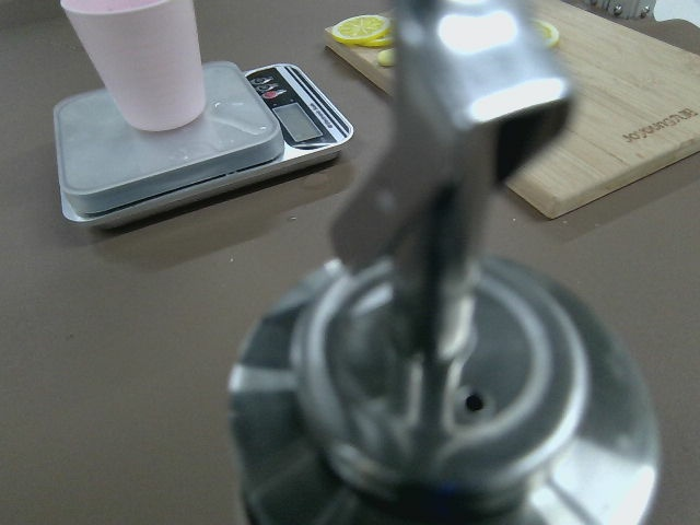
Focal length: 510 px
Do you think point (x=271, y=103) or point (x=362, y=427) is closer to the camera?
point (x=362, y=427)
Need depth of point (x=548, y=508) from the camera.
10.8 centimeters
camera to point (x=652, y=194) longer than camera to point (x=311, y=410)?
yes
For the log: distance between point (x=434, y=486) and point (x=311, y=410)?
3.6 centimeters
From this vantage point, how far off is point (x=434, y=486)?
11.2 centimeters
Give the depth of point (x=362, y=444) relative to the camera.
12.1 centimeters
